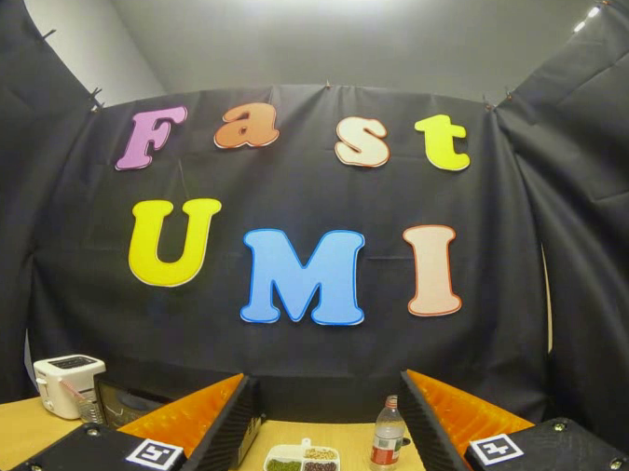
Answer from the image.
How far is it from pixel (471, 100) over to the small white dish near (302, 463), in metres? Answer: The straight-line distance between pixel (471, 100) and the small white dish near (302, 463) is 1.581 metres.
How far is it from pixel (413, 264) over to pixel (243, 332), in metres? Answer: The straight-line distance between pixel (413, 264) and pixel (243, 332) is 0.538 metres.
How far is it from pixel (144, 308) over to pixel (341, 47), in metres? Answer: The straight-line distance between pixel (144, 308) and pixel (341, 47) is 2.442 metres.
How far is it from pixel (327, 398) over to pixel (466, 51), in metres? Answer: The straight-line distance between pixel (327, 398) and pixel (466, 51) is 2.813 metres.
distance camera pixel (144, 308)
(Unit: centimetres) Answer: The range from the camera to pixel (144, 308) is 80.0 centimetres.
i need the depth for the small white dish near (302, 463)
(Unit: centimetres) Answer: From the viewpoint of this photo, the small white dish near (302, 463) is 44.9 centimetres away.
